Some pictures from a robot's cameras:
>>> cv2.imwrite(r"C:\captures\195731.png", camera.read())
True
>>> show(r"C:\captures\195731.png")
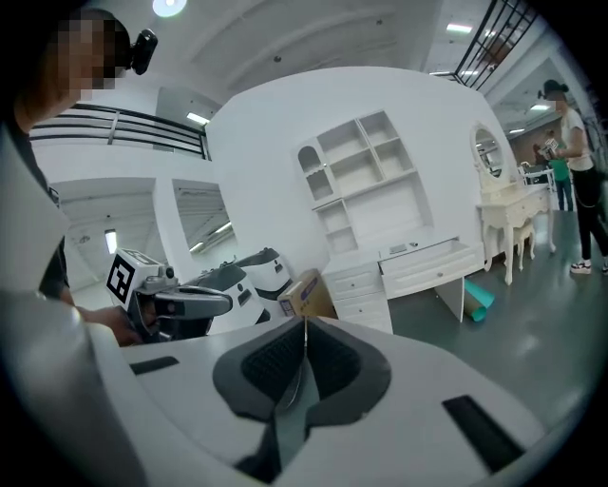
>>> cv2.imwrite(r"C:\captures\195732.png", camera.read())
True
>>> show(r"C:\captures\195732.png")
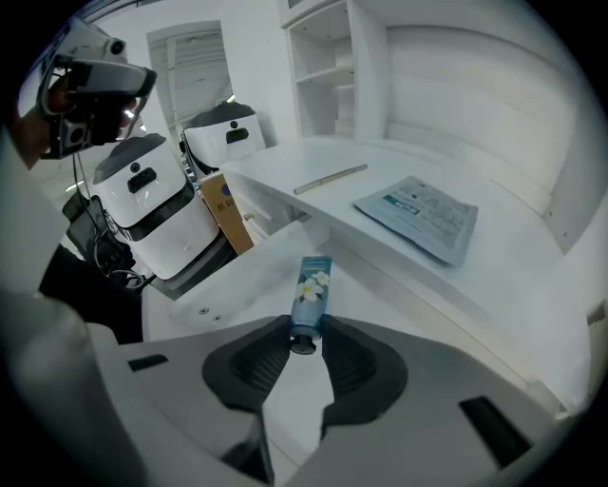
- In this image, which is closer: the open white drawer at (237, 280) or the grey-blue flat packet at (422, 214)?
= grey-blue flat packet
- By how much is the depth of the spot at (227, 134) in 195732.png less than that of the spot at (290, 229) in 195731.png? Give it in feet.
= 3
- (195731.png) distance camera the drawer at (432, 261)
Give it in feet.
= 2
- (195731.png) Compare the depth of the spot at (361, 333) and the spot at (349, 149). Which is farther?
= spot at (349, 149)
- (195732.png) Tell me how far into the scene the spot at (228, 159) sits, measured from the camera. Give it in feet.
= 3
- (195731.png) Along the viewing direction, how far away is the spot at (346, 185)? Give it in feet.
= 5
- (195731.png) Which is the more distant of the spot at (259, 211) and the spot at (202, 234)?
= spot at (202, 234)
